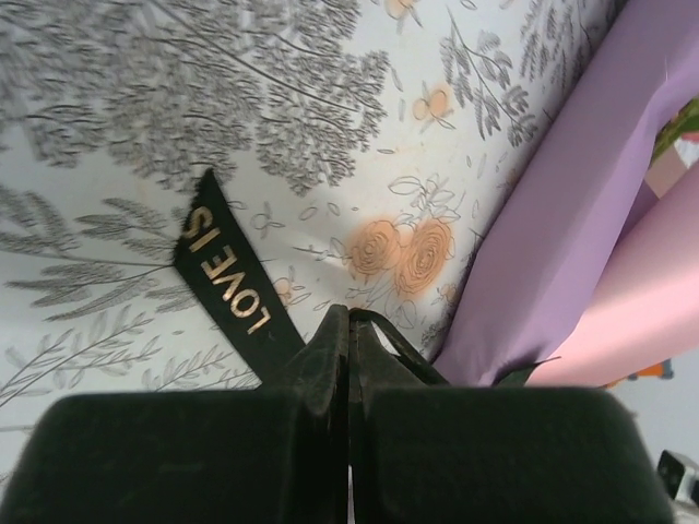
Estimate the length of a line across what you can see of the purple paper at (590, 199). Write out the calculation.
Actual span ≈ 6.2 cm
Edge pixels: (529, 167), (626, 218)
Span in the image = √((626 − 529)² + (218 − 167)²) = 110 px
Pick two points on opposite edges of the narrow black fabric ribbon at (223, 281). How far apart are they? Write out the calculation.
Actual span ≈ 2.4 cm
Edge pixels: (197, 295), (259, 263)
Span in the image = √((259 − 197)² + (295 − 263)²) = 70 px
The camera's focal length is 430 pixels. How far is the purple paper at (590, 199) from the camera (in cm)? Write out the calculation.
Distance = focal length × actual span / span in the image = 430 × 6.2 / 110 = 24.2 cm
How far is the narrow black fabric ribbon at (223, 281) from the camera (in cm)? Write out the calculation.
Distance = focal length × actual span / span in the image = 430 × 2.4 / 70 = 14.7 cm
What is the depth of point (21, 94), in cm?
9.1
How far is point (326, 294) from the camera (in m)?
0.183
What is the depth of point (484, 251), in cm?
25.5
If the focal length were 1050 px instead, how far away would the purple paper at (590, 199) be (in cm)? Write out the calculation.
Distance = focal length × actual span / span in the image = 1050 × 6.2 / 110 = 59.2 cm
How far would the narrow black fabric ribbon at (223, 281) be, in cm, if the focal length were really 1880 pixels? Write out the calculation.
Distance = focal length × actual span / span in the image = 1880 × 2.4 / 70 = 64.5 cm
